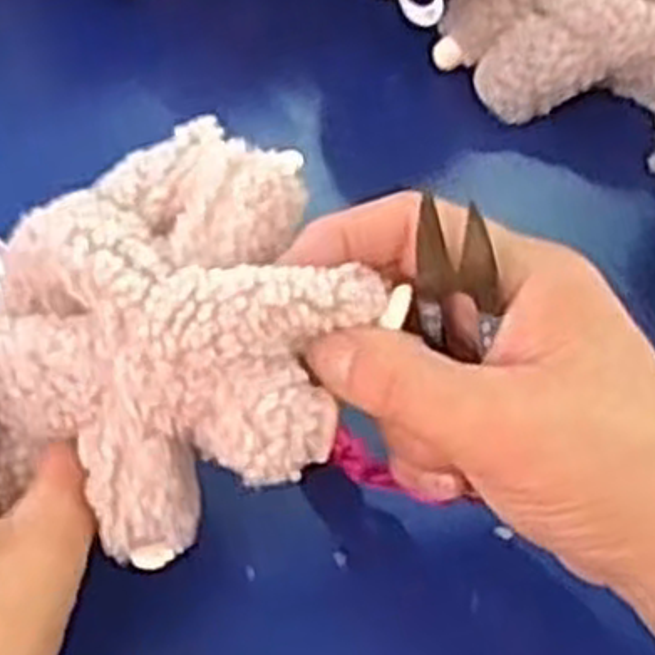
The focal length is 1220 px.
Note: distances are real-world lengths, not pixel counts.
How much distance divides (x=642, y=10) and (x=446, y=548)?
21.8cm

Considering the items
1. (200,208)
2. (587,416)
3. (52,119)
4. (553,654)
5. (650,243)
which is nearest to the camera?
(587,416)

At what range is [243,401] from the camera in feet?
1.080

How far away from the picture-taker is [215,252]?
1.123 ft

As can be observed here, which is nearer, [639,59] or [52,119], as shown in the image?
[639,59]

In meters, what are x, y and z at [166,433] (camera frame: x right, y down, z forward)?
(-0.046, 0.030, 0.343)

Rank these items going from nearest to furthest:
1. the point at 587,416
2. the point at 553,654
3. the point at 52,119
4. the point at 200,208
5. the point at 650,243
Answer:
the point at 587,416 < the point at 200,208 < the point at 553,654 < the point at 650,243 < the point at 52,119

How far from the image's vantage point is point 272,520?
40.1 cm

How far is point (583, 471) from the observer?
31.3 centimetres

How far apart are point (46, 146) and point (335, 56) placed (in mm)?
130

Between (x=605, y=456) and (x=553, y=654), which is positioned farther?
(x=553, y=654)

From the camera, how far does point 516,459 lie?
1.031 feet

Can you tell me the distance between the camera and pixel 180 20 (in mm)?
540

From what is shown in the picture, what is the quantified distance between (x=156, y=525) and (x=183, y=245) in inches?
3.16

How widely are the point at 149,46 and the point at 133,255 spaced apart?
0.221 metres

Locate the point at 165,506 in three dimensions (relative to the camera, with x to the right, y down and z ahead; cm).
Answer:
(-4.6, 5.1, 34.4)

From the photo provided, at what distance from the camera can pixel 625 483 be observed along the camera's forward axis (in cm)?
31.4

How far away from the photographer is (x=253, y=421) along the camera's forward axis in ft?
1.077

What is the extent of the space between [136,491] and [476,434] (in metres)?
0.098

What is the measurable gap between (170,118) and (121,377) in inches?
8.42

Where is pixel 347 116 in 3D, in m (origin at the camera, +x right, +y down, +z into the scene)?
(0.008, -0.088, 0.512)

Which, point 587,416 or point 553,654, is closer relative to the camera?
point 587,416

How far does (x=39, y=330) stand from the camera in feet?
1.153
